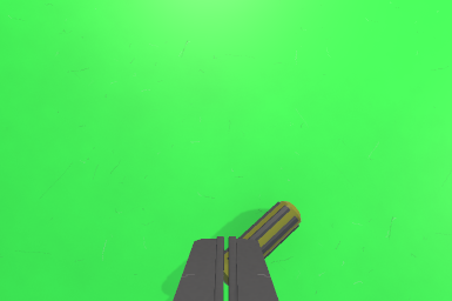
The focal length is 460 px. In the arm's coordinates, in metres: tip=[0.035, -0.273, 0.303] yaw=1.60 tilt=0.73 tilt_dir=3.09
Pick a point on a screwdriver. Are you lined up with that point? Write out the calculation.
Screwdriver: pixel (261, 231)
Going straight down, the gripper lands at: (199, 284)
Gap right in the image ≈ 0.040 m
Gap up in the image ≈ 0.034 m
Image right, in the arm's axes = (cos(yaw), sin(yaw)) = (cos(1.60), sin(1.60)) = (-0.029, 1.000)
Image up, in the arm's axes = (-sin(yaw), cos(yaw)) = (-1.000, -0.029)
Move = gap right × image right + gap up × image up = 0.040 × (-0.029, 1.000) + 0.034 × (-1.000, -0.029) = (-0.035, 0.039) m
Goal = tip + move = (0.035, -0.273) + (-0.035, 0.039) = (0.000, -0.234) m
Length of the move = √((-0.035)² + 0.039²) = 0.052 m
Lined up (within 0.02 m)? 0.052 ≥ 0.02, so no
